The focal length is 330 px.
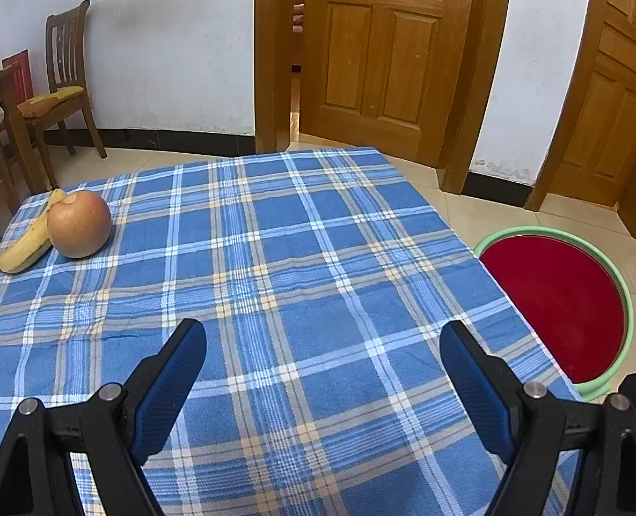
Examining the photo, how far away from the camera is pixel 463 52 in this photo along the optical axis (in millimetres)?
1132

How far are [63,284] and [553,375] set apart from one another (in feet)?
1.508

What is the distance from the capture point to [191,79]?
128.9 centimetres

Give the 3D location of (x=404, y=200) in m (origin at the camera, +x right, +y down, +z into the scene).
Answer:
(0.105, -0.069, 0.388)

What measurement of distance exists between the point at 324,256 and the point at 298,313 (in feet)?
0.233

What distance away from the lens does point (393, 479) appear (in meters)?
0.171

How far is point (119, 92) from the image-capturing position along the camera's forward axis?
1.367 m

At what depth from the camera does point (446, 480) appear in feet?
0.550

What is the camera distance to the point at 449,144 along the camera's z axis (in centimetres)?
135.7

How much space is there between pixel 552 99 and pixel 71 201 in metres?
1.551

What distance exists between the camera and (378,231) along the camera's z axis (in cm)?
34.3

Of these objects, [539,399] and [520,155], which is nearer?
[539,399]

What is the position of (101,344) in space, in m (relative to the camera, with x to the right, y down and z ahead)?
(-0.176, 0.074, 0.220)

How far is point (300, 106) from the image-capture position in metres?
1.656

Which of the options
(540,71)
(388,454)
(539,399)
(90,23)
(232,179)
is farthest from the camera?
(90,23)

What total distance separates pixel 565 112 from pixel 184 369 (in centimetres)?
156.5

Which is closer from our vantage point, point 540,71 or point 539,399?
point 539,399
